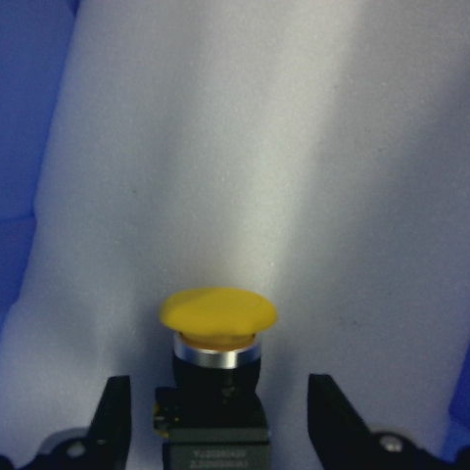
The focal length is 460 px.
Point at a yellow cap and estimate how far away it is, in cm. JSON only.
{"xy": [214, 317], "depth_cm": 14.6}
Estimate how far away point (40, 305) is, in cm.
17.0
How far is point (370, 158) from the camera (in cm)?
16.8
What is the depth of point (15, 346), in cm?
17.1
